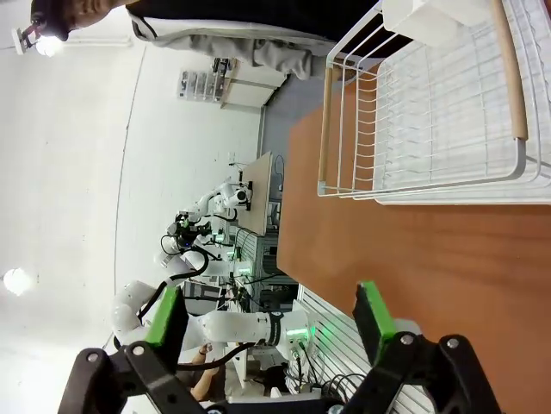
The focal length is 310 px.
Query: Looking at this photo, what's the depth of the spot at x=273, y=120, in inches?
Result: Around 203.7 in
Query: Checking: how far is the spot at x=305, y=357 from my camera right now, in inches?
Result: Around 40.5 in
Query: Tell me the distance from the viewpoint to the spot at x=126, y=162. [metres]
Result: Around 5.037 m
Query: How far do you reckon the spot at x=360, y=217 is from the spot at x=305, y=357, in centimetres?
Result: Around 60.9 cm
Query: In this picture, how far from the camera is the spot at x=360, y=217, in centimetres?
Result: Around 69.9 cm
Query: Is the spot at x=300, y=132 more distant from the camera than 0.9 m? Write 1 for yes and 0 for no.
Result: 1
